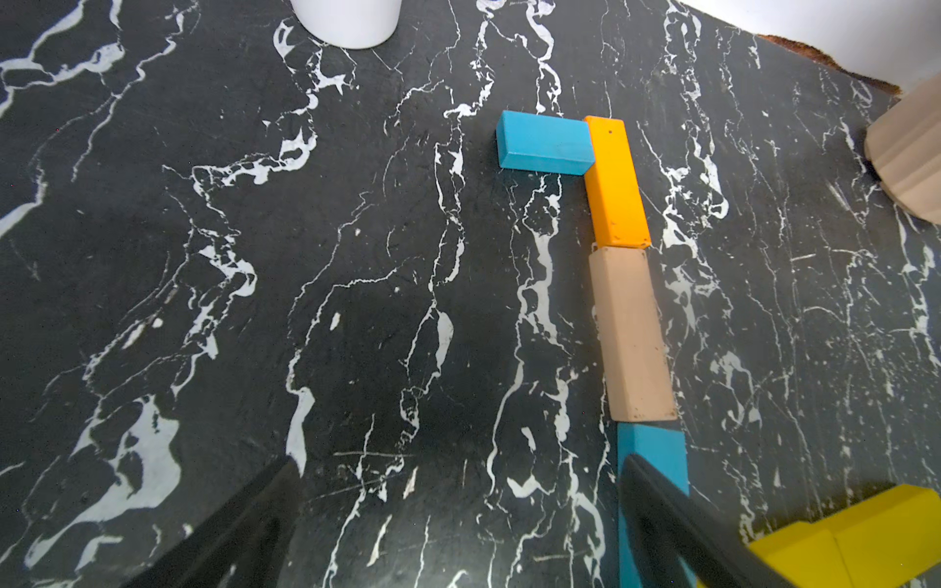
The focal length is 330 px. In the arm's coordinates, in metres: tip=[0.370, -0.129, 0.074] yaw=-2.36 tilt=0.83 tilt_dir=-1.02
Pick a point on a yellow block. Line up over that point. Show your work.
Yellow block: at (619, 219)
Going straight down, the gripper lands at: (426, 448)
Error right in the picture ~ 0.111 m
Error up in the picture ~ 0.119 m
Picture right, in the arm's axes = (cos(yaw), sin(yaw)) = (cos(-2.36), sin(-2.36)) = (-0.710, -0.704)
Picture up, in the arm's axes = (-sin(yaw), cos(yaw)) = (0.704, -0.710)
Move = error right * picture right + error up * picture up = 0.111 * (-0.710, -0.704) + 0.119 * (0.704, -0.710) = (0.005, -0.163) m
Target = tip + move = (0.370, -0.129) + (0.005, -0.163) = (0.375, -0.292) m
Length of the move = sqrt(0.005**2 + (-0.163)**2) = 0.163 m
Lined up to begin with (within 0.02 m)? 0.163 >= 0.02, so no
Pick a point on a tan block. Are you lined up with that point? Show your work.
Tan block: at (625, 303)
Going straight down, the gripper lands at: (426, 448)
Error right in the picture ~ 0.106 m
Error up in the picture ~ 0.068 m
Picture right, in the arm's axes = (cos(yaw), sin(yaw)) = (cos(-2.36), sin(-2.36)) = (-0.710, -0.704)
Picture up, in the arm's axes = (-sin(yaw), cos(yaw)) = (0.704, -0.710)
Move = error right * picture right + error up * picture up = 0.106 * (-0.710, -0.704) + 0.068 * (0.704, -0.710) = (-0.027, -0.123) m
Target = tip + move = (0.370, -0.129) + (-0.027, -0.123) = (0.343, -0.252) m
Length of the move = sqrt((-0.027)**2 + (-0.123)**2) = 0.126 m
Lined up (within 0.02 m)? 0.126 >= 0.02, so no
